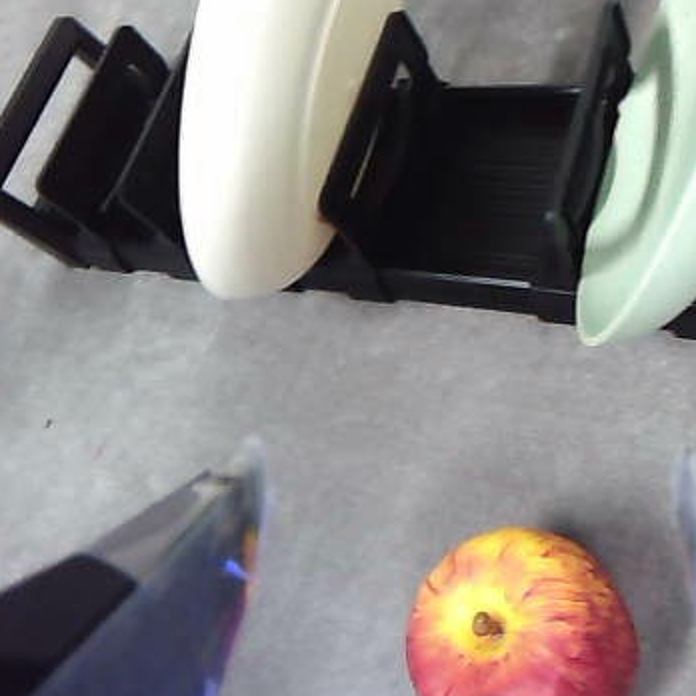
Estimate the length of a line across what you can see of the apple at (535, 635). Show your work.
Real size ~ 7.3 cm
Opposite edges: (414, 606), (637, 661)
Size in the image = sqrt((637 - 414)**2 + (661 - 606)**2) = 230 px
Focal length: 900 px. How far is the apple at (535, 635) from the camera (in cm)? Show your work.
Depth = focal length * real size / size in the image = 900 * 7.3 / 230 = 28.6 cm
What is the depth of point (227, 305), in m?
0.46
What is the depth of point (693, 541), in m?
0.12
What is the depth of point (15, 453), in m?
0.47
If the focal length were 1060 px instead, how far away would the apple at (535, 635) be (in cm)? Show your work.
Depth = focal length * real size / size in the image = 1060 * 7.3 / 230 = 33.6 cm
